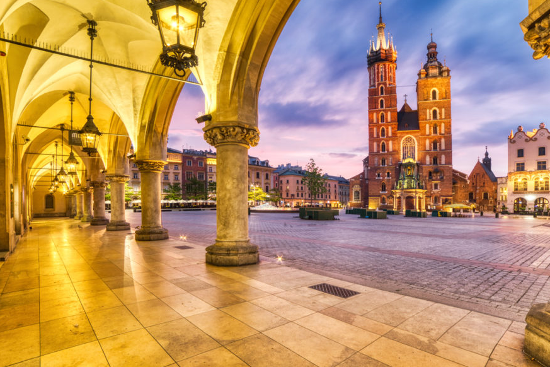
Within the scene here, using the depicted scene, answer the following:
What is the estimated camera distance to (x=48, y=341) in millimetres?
3277

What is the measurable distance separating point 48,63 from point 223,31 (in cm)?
724

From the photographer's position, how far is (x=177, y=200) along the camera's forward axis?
2021 inches

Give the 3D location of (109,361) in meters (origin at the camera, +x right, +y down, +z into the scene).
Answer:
(-1.54, 1.66, 2.83)

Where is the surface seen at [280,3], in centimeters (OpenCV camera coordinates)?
(12, -377, 598)

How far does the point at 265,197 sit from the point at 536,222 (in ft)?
149

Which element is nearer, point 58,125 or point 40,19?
point 40,19

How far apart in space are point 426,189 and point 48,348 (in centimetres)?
5526

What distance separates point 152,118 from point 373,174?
51173mm

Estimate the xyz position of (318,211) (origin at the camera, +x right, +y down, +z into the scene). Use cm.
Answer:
(357, 225, 2382)

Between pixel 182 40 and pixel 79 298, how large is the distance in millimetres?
6382

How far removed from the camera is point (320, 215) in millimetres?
23756

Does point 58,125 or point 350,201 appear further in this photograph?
point 350,201

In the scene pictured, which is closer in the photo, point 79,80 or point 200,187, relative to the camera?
point 79,80

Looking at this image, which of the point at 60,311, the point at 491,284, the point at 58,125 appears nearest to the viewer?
the point at 60,311

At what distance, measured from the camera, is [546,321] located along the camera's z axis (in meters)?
2.67

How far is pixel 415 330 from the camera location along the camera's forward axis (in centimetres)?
343

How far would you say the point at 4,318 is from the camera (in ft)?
13.0

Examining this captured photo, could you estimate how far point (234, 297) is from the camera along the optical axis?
459cm

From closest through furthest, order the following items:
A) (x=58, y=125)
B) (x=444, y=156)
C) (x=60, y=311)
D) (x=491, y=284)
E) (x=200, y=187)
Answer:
(x=60, y=311) → (x=491, y=284) → (x=58, y=125) → (x=444, y=156) → (x=200, y=187)

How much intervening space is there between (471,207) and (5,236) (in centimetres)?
4716

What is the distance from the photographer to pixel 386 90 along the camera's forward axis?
56825 millimetres

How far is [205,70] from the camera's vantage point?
284 inches
